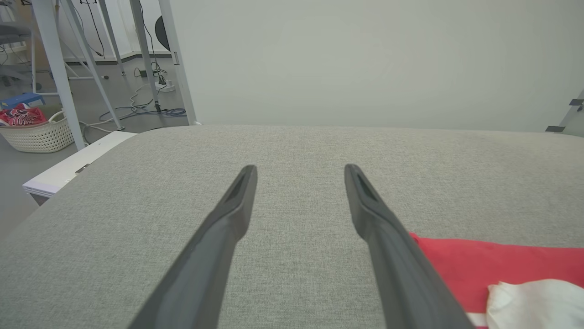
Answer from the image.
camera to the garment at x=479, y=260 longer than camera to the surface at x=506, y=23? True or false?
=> False.
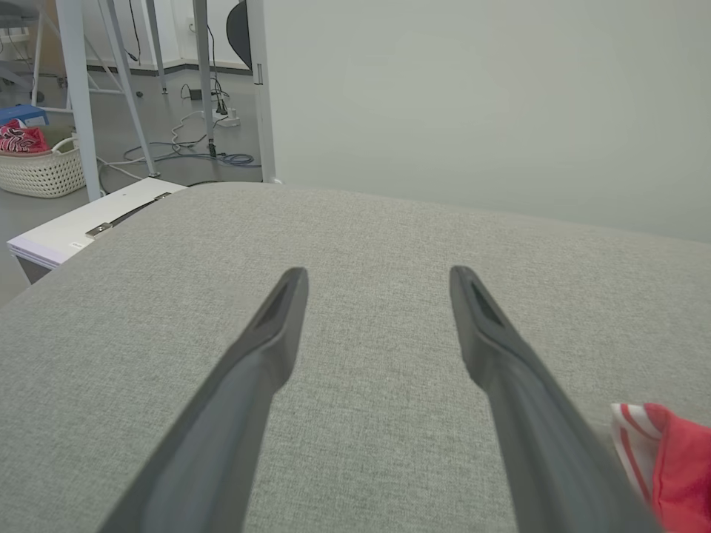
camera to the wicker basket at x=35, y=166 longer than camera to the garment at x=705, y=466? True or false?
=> True.
